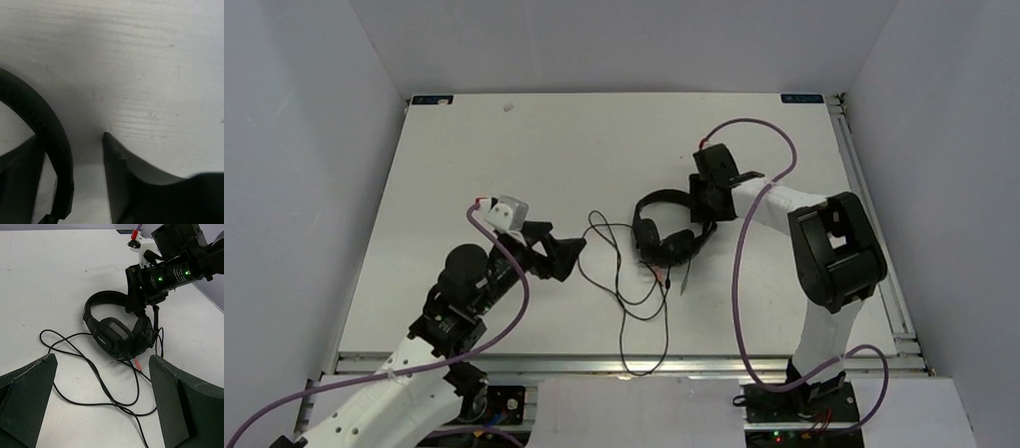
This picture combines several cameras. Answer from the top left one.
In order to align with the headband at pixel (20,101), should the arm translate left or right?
left
